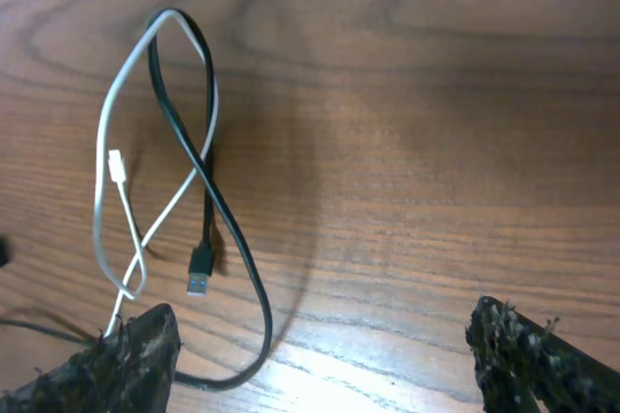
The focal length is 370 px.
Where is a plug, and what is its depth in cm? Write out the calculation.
Pixel: (201, 256)
Edge pixels: (194, 294), (206, 245)
Span in pixels = √((206 − 194)² + (294 − 245)²) = 50 px
Actual span ≈ 3.3 cm
Depth = focal length × actual span ÷ span in pixels = 370 × 3.3 ÷ 50 = 24.4 cm
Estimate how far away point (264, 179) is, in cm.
25.1
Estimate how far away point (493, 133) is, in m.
0.21
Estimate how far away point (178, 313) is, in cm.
26.4
